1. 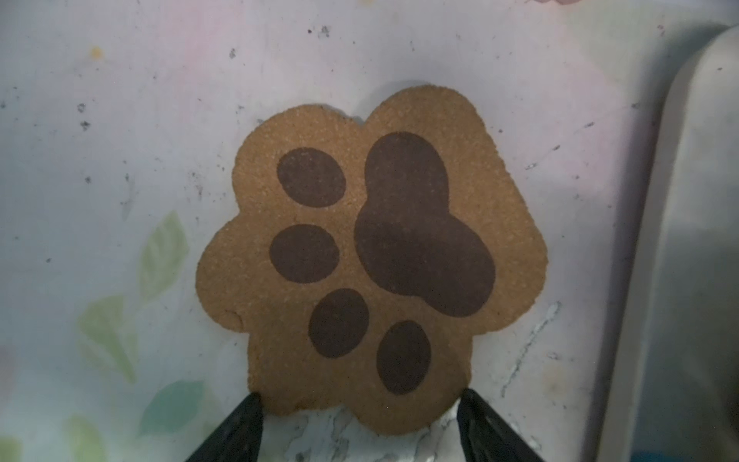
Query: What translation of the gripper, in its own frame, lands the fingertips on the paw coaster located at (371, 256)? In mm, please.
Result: right: 5 millimetres; up: 44 millimetres; forward: 19 millimetres
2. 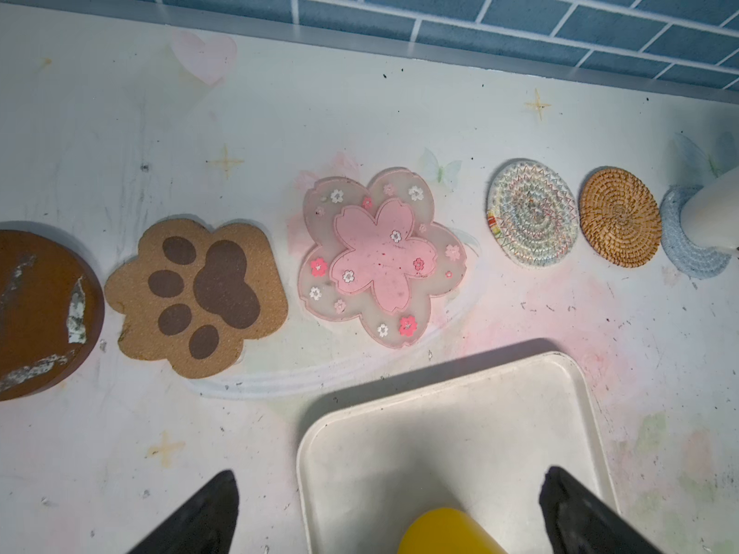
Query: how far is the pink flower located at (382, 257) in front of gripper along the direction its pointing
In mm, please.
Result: around 208 millimetres
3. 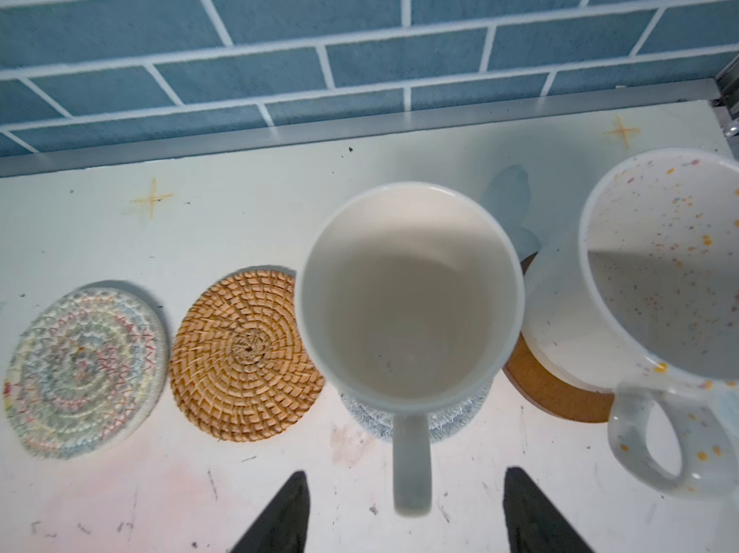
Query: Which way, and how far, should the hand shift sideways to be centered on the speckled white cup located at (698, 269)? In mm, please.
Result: right: 151 millimetres
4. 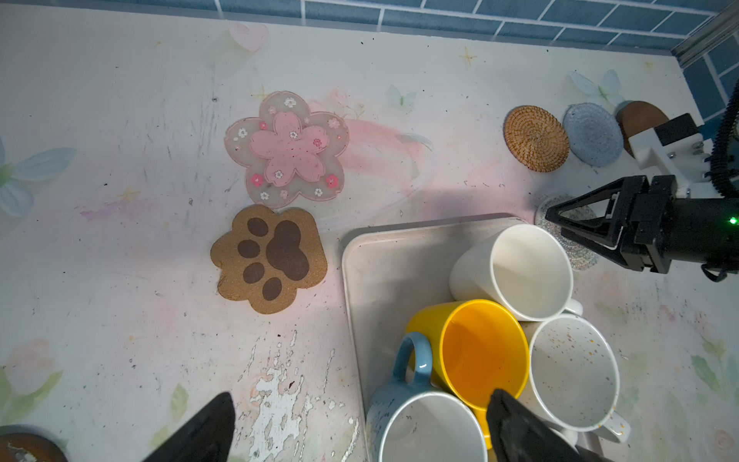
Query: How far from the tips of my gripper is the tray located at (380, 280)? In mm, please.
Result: around 222 millimetres
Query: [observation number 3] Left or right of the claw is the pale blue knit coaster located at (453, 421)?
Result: right
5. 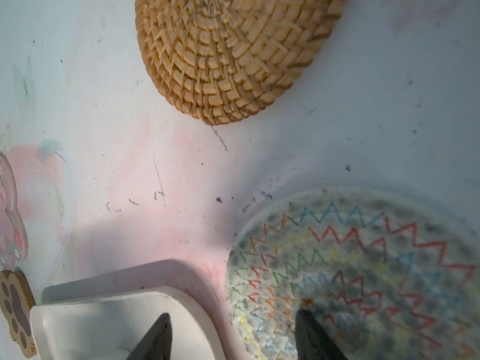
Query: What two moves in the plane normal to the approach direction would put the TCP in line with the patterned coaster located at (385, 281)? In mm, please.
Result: right: 61 millimetres; up: 23 millimetres
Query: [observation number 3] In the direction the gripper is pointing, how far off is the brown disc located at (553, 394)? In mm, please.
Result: around 93 millimetres
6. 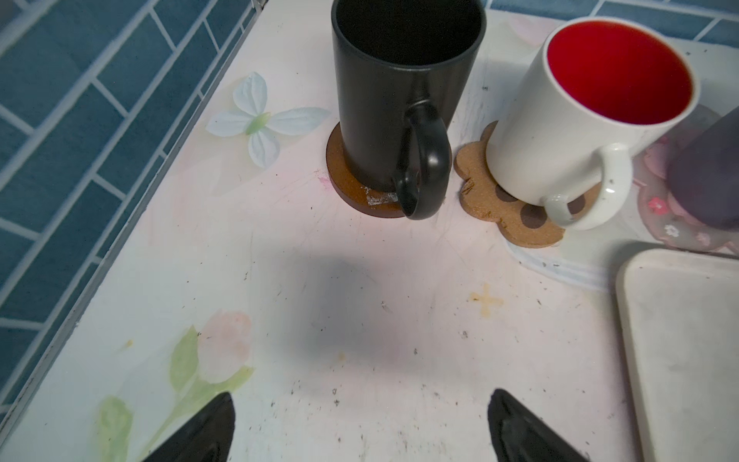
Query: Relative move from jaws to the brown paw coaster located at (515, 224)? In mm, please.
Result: right: 125 millimetres; up: 13 millimetres; forward: 129 millimetres
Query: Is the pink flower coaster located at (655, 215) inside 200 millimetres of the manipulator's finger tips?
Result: no
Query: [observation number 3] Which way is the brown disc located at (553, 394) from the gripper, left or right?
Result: right
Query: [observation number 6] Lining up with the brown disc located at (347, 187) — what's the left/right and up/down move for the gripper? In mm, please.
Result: left: 8 millimetres; up: 35 millimetres
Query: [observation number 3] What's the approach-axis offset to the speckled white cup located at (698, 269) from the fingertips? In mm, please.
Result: around 90 millimetres
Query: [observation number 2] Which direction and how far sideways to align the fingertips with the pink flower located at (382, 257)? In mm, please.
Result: left: 4 millimetres
